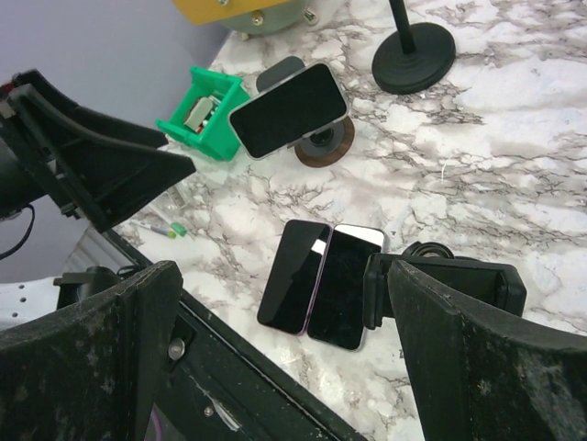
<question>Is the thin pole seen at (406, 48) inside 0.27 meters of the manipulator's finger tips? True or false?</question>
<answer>false</answer>
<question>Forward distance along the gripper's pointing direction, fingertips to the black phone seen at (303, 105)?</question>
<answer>The axial distance from the jaws to the black phone seen at (303, 105) is 0.320 meters.</answer>
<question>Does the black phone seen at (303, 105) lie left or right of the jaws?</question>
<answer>The side of the gripper that the black phone seen at (303, 105) is on is the right.</answer>
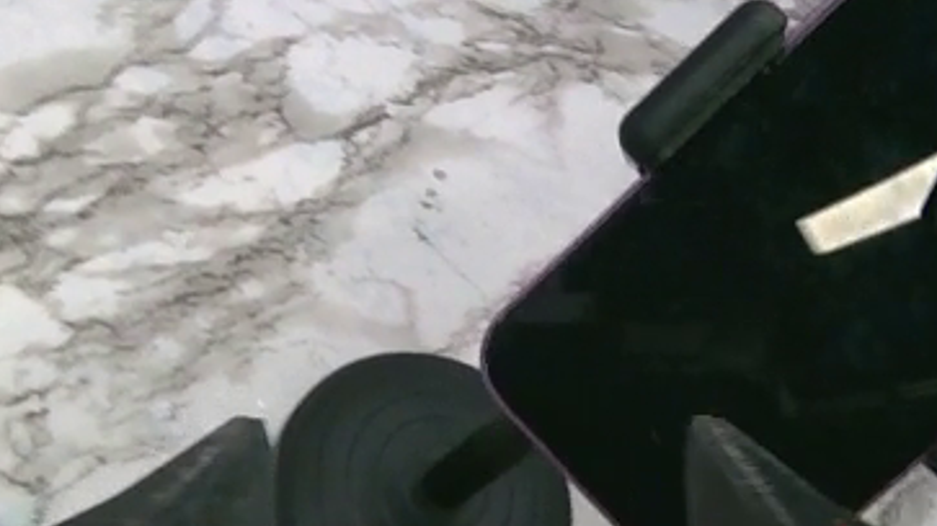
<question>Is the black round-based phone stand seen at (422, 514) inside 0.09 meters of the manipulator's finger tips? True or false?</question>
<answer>false</answer>
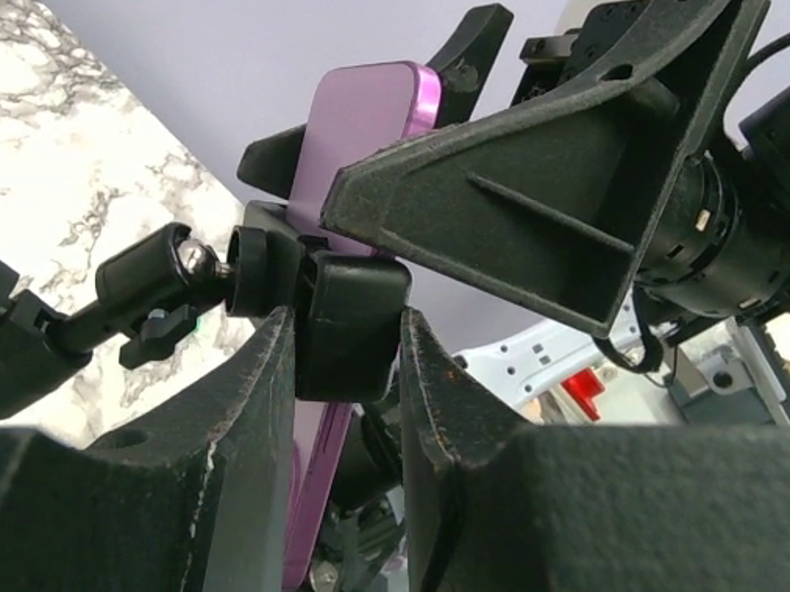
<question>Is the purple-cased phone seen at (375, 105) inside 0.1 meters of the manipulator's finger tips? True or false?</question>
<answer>true</answer>
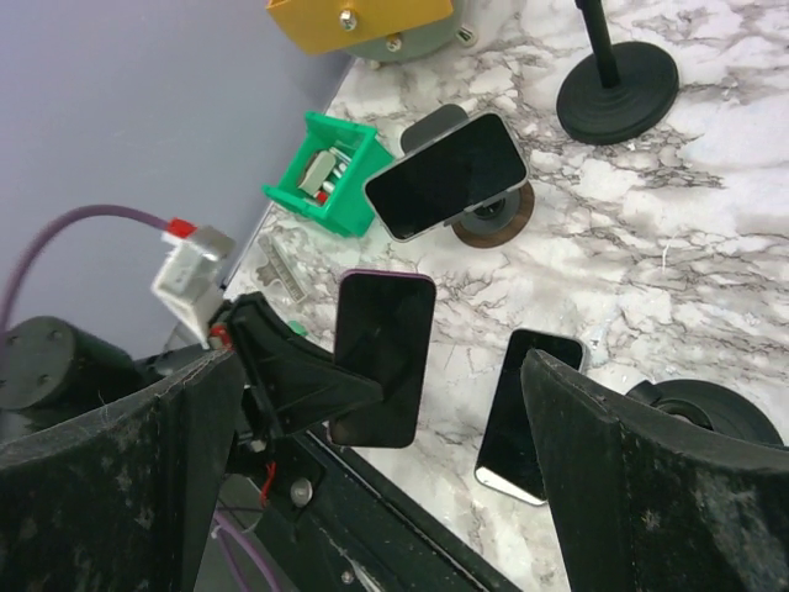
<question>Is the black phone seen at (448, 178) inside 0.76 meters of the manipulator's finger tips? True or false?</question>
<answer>true</answer>
